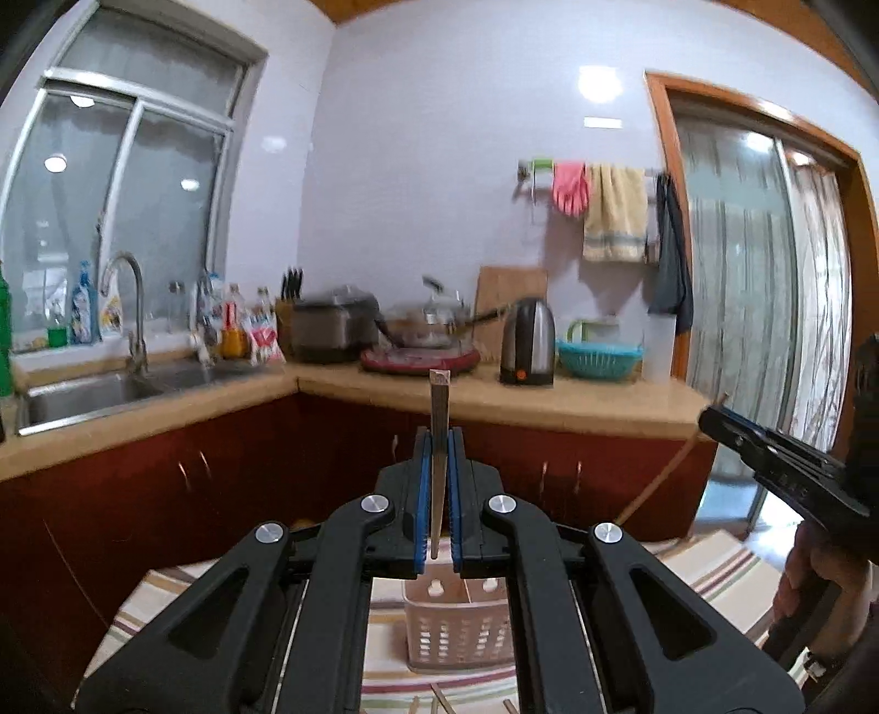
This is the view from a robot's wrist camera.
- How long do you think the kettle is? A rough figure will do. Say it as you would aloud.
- Twenty-two centimetres
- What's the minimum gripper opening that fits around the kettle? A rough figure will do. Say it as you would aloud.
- Fourteen centimetres
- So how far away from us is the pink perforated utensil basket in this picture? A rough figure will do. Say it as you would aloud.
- Twenty-three centimetres
